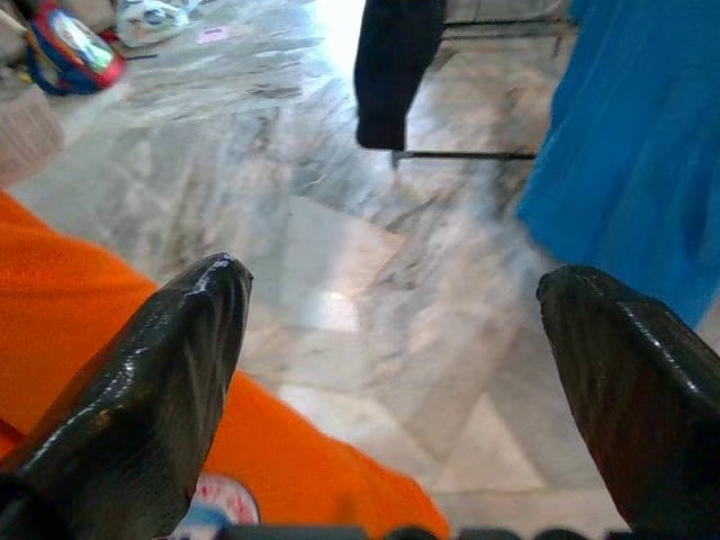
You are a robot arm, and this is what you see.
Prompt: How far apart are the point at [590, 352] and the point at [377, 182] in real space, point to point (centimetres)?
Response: 103.1 centimetres

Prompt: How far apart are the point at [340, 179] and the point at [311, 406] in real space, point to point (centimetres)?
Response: 56.6 centimetres

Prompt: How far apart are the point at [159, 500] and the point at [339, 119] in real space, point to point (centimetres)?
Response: 128.6 centimetres

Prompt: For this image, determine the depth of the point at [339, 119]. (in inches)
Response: 50.0 inches

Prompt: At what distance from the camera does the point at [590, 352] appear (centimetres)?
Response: 8.1 centimetres

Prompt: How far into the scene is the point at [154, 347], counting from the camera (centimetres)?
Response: 6.5 centimetres

